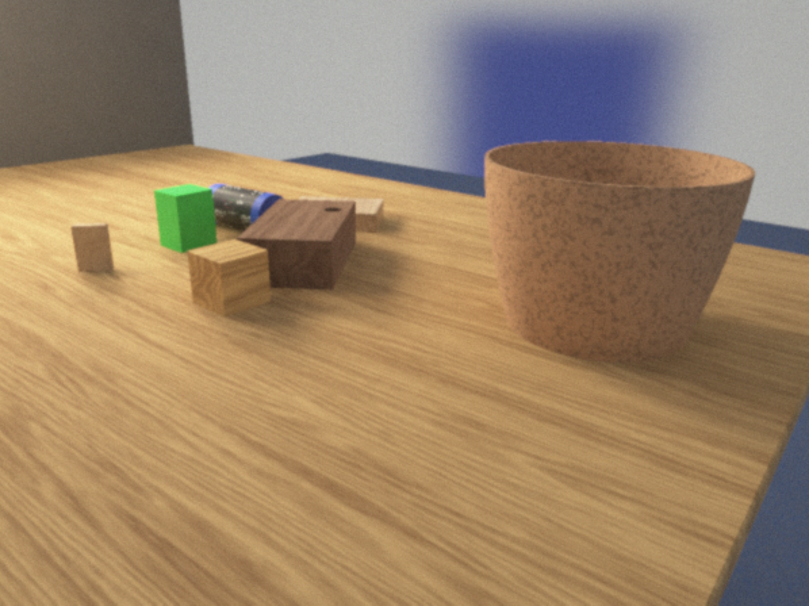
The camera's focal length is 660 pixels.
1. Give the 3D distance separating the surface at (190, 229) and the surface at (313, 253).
Approx. 23 centimeters.
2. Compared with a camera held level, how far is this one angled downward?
Approx. 22°.
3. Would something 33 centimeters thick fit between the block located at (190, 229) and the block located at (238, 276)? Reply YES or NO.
NO.
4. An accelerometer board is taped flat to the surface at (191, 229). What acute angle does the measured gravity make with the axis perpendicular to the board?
Approx. 90°.
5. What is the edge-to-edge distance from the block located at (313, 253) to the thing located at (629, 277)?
Approx. 18 centimeters.
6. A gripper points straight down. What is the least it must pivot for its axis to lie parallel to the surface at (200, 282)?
Approx. 0°.
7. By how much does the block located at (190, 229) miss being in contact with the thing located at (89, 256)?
Approx. 9 centimeters.
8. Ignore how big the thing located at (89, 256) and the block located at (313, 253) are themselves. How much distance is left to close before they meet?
Approx. 17 centimeters.
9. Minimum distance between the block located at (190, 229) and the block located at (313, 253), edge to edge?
Approx. 8 centimeters.
